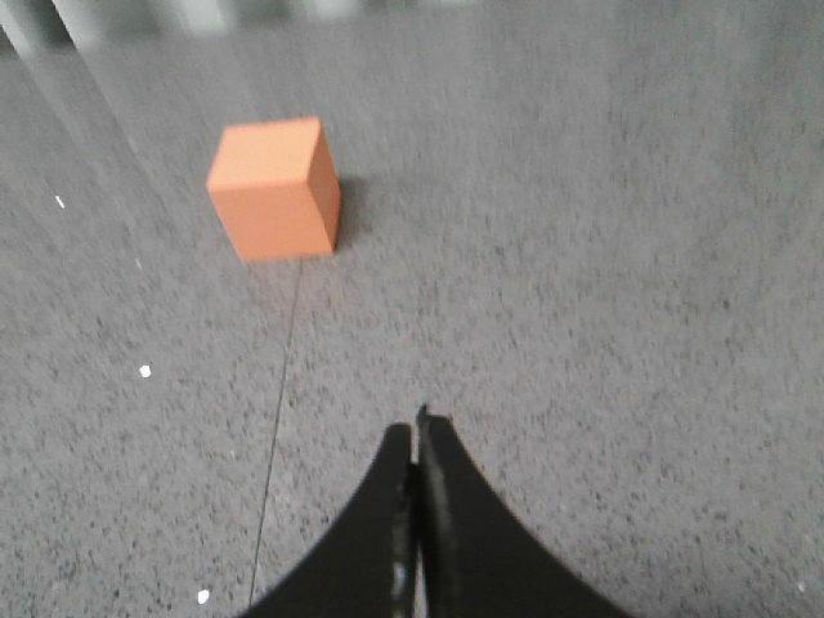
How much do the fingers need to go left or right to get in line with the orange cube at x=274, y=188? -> For the orange cube at x=274, y=188: 8.0 centimetres to the left.
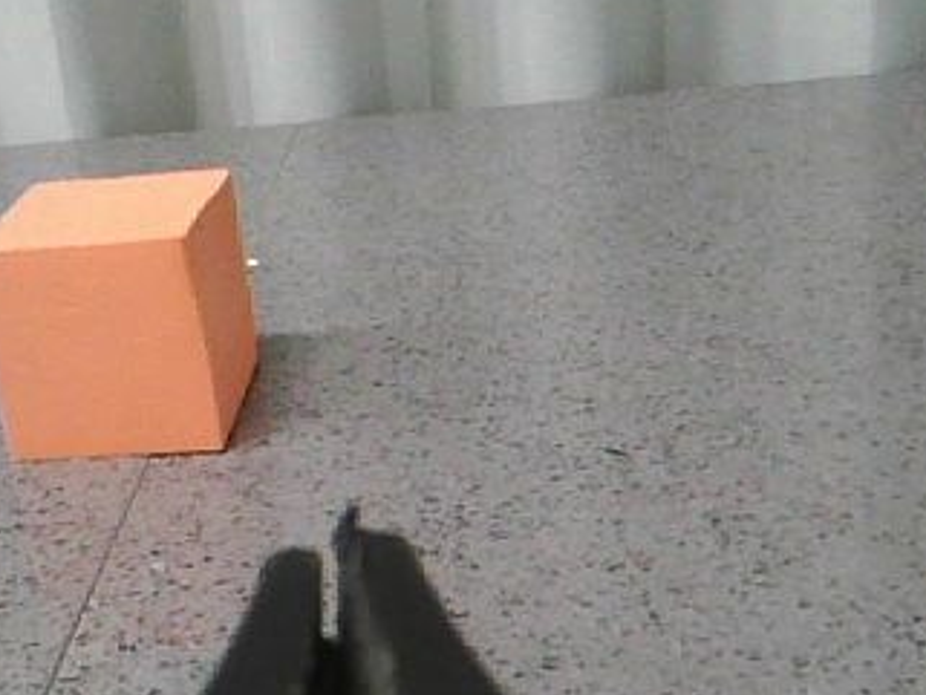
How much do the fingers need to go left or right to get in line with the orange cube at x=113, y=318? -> For the orange cube at x=113, y=318: 5.7 centimetres to the left.
